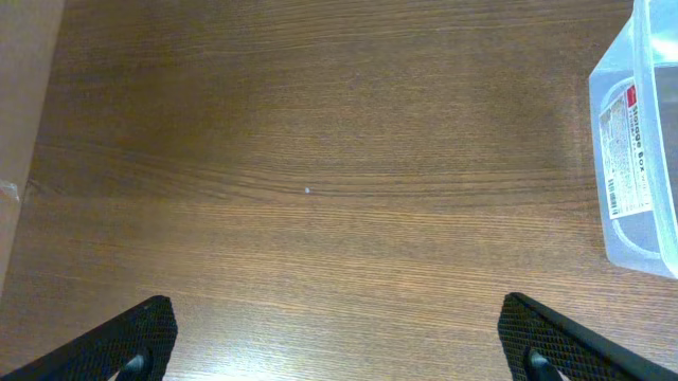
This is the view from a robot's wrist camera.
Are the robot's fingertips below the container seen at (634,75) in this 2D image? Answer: Yes.
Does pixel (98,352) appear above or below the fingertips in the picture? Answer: Pixel (98,352) appears below the fingertips in the picture.
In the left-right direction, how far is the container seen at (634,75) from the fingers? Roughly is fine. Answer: The lateral offset of the container seen at (634,75) from the gripper fingertips is 7 inches right.
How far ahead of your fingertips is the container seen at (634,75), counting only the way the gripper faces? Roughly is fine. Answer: Along the gripper's pointing direction, the container seen at (634,75) lies ahead of the fingertips by 6 inches.
